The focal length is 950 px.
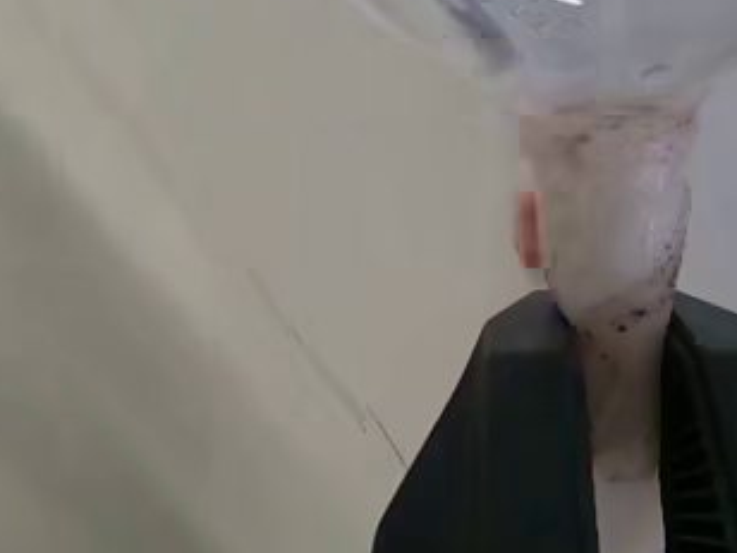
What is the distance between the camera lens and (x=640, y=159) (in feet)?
0.24

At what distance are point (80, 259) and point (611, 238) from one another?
12.7cm

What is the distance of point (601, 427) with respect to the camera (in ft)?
0.28

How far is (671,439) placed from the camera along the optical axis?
0.260 ft

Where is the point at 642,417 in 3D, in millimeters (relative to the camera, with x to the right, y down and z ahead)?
(26, 13, 86)

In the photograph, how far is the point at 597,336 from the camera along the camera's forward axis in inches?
3.24

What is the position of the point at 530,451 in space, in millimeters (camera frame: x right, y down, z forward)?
(12, 13, 69)

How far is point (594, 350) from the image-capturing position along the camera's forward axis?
83 mm

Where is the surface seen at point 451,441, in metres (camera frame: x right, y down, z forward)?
(0.006, 0.012, 0.072)

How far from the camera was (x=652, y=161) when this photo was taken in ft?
0.24

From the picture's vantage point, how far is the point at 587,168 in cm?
7.4

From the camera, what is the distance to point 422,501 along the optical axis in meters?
0.07

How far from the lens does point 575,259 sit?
79mm
